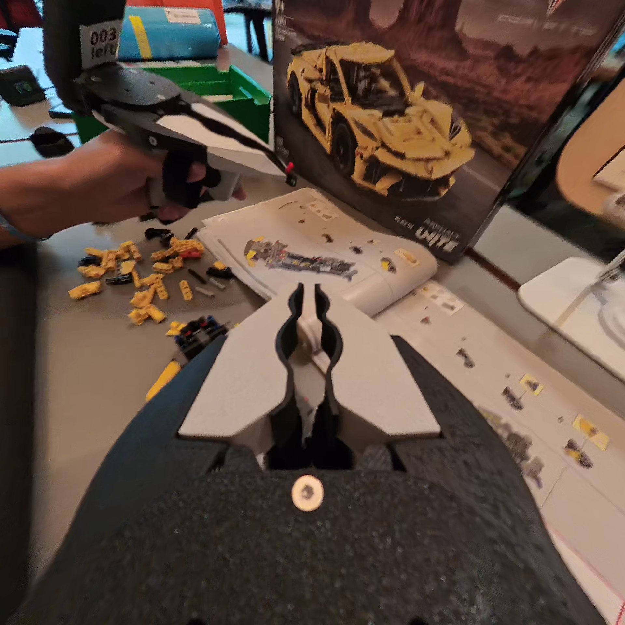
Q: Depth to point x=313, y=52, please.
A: around 344 mm
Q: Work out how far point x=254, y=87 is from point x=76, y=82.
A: around 365 mm
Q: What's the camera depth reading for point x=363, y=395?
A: around 73 mm
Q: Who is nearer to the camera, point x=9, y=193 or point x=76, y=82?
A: point x=76, y=82
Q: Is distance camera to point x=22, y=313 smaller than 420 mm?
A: yes
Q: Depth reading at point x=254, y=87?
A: around 464 mm
